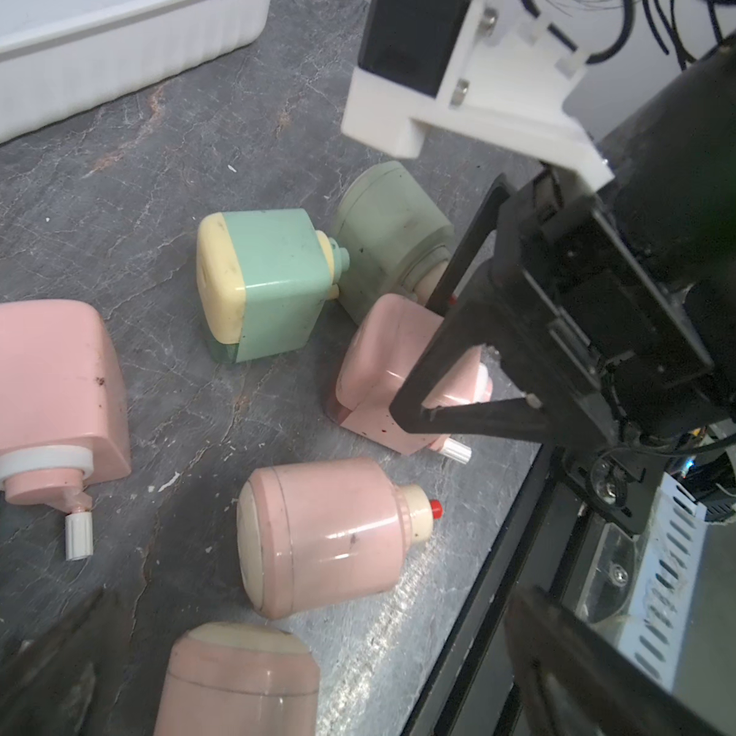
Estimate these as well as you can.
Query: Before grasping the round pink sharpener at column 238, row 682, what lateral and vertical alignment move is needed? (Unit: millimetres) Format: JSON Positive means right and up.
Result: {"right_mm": -24, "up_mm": -53}
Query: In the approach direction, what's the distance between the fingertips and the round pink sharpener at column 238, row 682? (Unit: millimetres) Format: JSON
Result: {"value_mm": 13}
